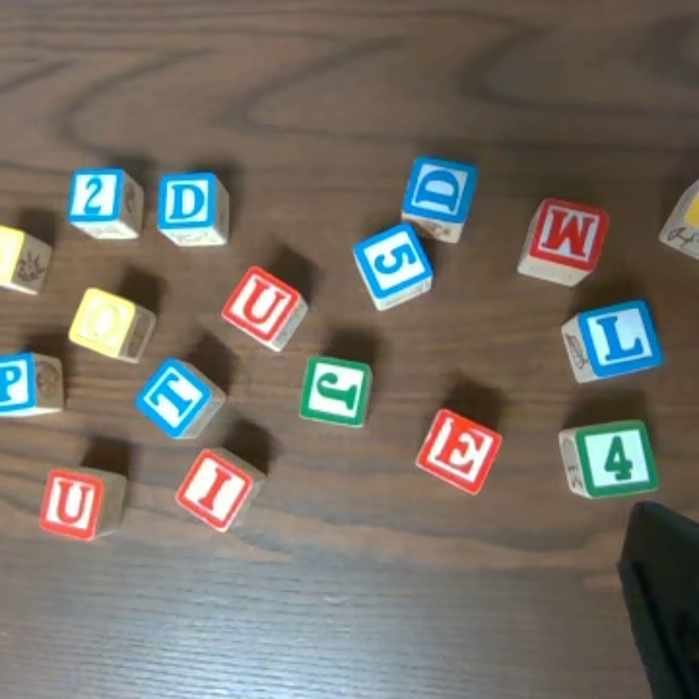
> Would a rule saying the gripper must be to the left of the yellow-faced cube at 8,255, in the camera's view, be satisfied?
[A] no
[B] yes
[A]
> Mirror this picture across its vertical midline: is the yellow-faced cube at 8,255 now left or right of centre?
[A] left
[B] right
[B]
